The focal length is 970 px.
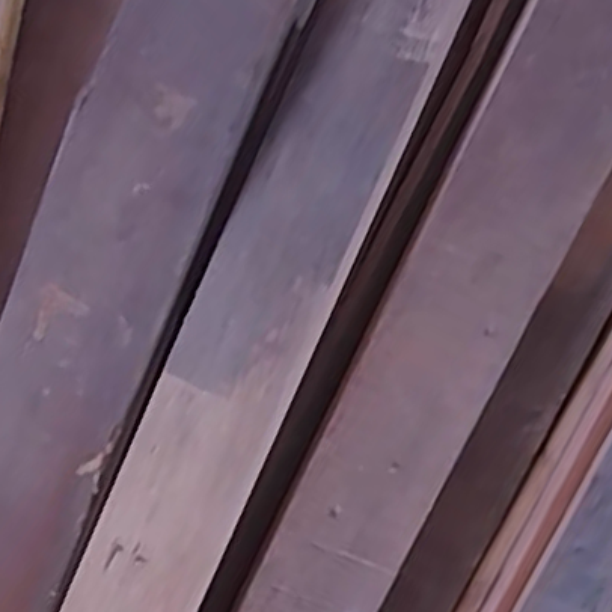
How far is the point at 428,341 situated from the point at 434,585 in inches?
9.06

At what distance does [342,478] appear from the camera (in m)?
0.77

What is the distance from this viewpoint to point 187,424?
0.76 meters

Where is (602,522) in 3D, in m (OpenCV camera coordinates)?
(0.231, 0.169, 0.766)

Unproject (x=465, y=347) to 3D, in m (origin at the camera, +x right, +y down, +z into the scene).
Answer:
(0.121, 0.032, 0.750)

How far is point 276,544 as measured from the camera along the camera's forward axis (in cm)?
78.5

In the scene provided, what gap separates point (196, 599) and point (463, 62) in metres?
0.47

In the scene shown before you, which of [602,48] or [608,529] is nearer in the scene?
[602,48]

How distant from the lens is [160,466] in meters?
0.77

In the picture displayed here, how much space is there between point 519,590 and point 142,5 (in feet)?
1.82

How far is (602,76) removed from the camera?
71.2cm

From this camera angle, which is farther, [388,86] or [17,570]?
[17,570]

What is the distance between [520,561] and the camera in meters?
0.80

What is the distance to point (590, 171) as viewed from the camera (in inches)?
27.98

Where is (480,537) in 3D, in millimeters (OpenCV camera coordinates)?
(145, 194, 814)

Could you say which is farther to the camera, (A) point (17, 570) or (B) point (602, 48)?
(A) point (17, 570)

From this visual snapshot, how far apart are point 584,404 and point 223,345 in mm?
286

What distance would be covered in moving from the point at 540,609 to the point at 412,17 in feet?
1.56

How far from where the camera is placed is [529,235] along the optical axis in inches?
28.96

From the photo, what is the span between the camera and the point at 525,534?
79.2 centimetres

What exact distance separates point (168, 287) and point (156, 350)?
0.05m
